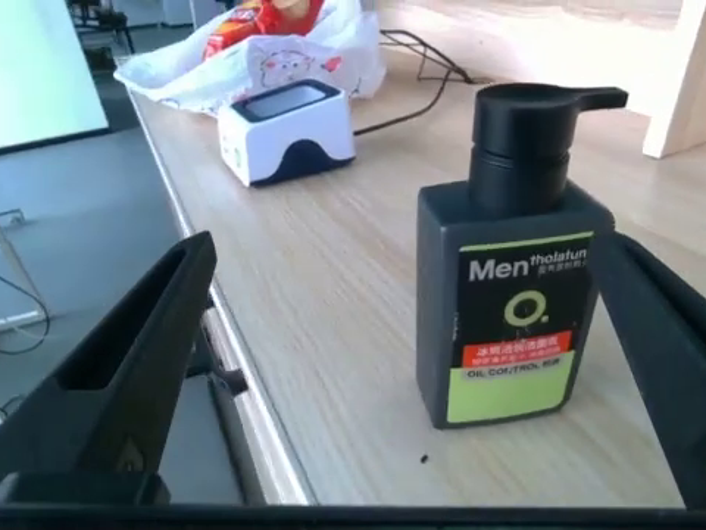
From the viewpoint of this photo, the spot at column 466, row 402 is 19.9 cm away.
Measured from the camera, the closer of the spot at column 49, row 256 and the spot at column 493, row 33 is the spot at column 493, row 33.
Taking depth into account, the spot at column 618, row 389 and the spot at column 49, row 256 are 256.2 cm apart.
